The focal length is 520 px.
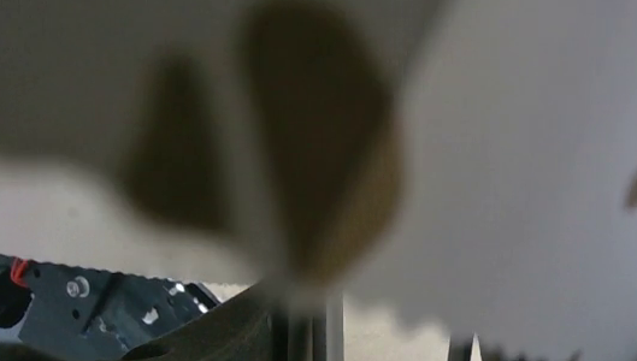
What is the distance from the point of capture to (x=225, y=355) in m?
0.07

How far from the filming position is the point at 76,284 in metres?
0.36

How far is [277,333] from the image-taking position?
0.308ft

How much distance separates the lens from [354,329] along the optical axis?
26.9 cm

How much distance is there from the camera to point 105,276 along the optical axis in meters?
0.35

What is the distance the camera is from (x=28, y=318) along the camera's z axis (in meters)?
0.39

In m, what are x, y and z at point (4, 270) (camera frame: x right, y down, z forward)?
(-0.218, 0.064, 0.401)

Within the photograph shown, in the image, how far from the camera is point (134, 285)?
34.0 centimetres

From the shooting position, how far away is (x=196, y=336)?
0.09m

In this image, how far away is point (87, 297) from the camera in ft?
1.16
